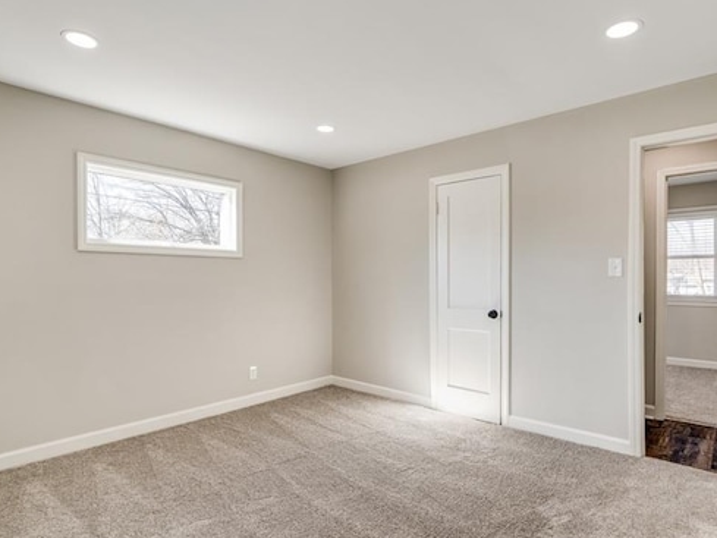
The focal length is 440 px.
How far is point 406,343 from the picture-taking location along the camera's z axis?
4502mm

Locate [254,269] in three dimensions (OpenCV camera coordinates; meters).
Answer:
(-1.03, 0.00, 4.43)

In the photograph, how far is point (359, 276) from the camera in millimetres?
4933

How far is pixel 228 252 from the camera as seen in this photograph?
4193mm

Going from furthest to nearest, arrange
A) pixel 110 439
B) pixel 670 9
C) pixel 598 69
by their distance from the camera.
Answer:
pixel 110 439, pixel 598 69, pixel 670 9

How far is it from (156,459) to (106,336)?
101 cm

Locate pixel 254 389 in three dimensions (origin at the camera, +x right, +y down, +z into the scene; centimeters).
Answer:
(-103, 120, 441)

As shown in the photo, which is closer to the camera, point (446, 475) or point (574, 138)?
point (446, 475)

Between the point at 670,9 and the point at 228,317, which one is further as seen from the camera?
the point at 228,317

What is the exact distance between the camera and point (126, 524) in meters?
2.26

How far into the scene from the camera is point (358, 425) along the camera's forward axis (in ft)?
12.3

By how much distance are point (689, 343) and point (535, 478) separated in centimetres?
480

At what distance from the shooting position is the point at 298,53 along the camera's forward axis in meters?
2.59

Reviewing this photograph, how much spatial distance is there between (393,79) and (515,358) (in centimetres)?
238

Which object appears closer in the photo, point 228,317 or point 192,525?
point 192,525

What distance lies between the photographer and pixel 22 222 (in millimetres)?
3036

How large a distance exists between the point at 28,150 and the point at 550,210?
3.81m

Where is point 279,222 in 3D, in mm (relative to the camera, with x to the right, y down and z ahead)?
(-827, -488, 4684)

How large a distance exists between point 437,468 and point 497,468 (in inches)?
15.6

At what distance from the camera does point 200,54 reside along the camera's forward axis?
2.60m

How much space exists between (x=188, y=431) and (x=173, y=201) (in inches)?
77.9

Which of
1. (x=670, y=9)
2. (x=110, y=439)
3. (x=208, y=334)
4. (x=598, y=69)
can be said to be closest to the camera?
(x=670, y=9)

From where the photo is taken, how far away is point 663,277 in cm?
399
